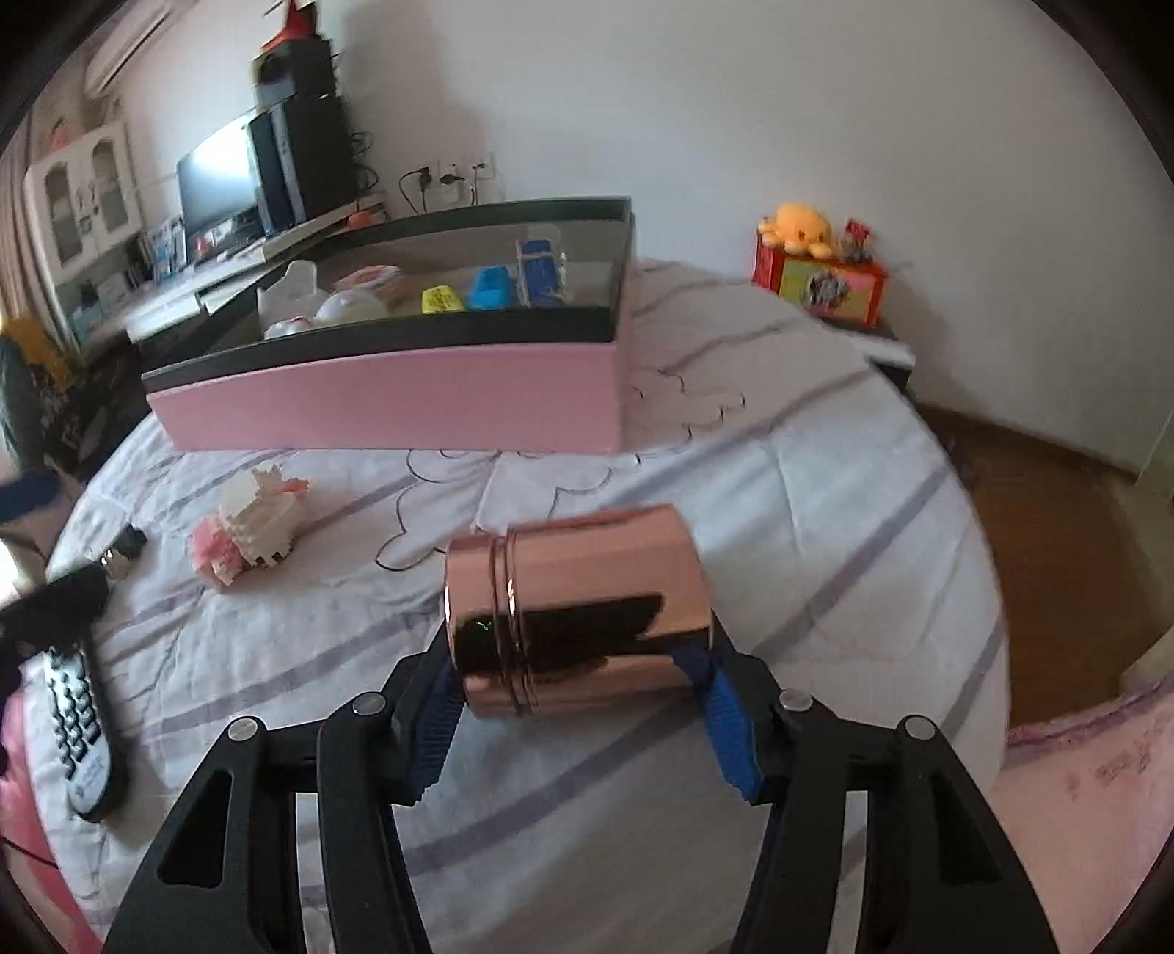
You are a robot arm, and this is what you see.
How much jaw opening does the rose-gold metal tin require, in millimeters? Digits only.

52

